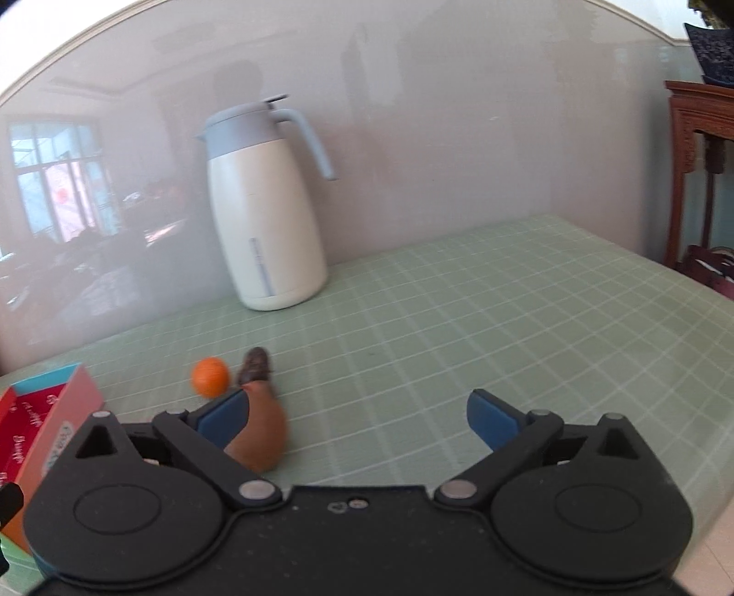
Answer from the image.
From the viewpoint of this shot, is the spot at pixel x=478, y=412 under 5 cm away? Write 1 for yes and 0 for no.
0
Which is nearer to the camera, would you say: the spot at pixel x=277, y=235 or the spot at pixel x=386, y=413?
the spot at pixel x=386, y=413
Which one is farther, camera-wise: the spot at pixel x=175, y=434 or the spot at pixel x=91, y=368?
the spot at pixel x=91, y=368
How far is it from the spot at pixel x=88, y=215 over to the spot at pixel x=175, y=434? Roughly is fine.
58 cm
